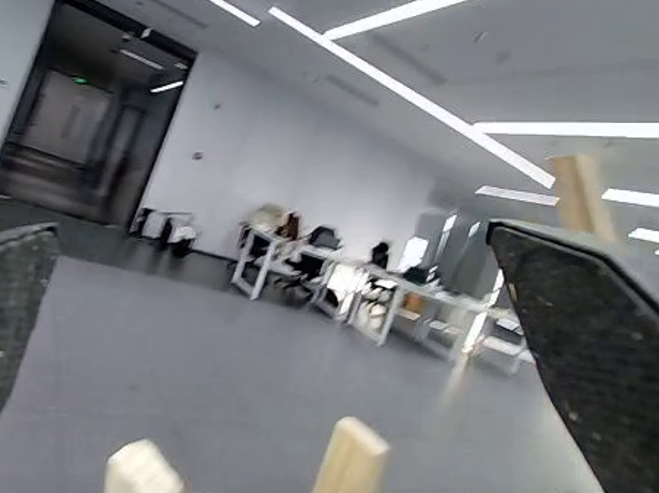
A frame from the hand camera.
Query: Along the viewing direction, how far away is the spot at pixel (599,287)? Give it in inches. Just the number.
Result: 2.9
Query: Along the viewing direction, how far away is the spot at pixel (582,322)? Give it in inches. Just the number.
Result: 3.1
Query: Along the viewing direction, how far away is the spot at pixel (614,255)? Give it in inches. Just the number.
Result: 2.9
